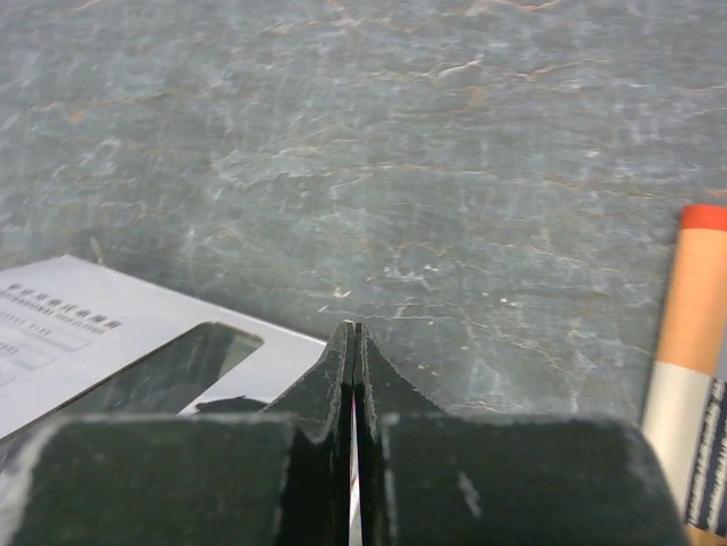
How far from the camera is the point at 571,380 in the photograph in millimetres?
305

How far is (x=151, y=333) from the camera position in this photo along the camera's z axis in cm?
25.9

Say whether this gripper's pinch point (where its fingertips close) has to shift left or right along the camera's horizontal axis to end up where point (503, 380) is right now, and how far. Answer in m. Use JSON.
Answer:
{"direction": "right", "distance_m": 0.103}

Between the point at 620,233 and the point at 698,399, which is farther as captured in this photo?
the point at 620,233

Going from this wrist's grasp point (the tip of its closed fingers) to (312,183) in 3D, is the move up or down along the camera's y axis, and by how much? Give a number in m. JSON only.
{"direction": "up", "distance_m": 0.097}

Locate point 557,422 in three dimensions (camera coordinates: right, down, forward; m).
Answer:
(0.015, 0.011, 0.034)

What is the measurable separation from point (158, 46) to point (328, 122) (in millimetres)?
206

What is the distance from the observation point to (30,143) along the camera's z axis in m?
0.44

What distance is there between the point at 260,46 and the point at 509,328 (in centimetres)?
33.7

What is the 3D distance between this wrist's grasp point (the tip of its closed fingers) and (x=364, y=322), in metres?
0.19

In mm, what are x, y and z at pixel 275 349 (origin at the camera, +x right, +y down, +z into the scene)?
(-52, 46, 269)

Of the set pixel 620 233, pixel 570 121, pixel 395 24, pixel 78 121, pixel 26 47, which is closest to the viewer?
pixel 620 233

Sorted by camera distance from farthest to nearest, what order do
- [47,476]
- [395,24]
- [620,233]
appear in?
[395,24], [620,233], [47,476]

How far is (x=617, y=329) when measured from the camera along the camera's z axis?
0.31 meters

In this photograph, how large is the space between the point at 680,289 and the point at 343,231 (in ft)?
0.79

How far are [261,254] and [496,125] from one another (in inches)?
8.57

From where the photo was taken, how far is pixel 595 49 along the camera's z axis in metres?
0.35

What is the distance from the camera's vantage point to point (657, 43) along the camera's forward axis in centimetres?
34.4

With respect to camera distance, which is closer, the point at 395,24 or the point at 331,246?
the point at 331,246

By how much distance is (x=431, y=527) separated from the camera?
0.03 m

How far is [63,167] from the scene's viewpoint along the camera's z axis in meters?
0.43

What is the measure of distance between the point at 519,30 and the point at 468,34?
0.04m

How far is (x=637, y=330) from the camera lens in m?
0.30

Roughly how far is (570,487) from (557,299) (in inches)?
12.36

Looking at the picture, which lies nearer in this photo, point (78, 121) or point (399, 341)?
point (399, 341)

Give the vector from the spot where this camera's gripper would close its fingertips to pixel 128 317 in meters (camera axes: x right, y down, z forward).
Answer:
(-0.140, 0.006, 0.121)

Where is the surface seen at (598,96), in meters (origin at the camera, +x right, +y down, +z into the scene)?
(0.185, -0.139, 0.344)
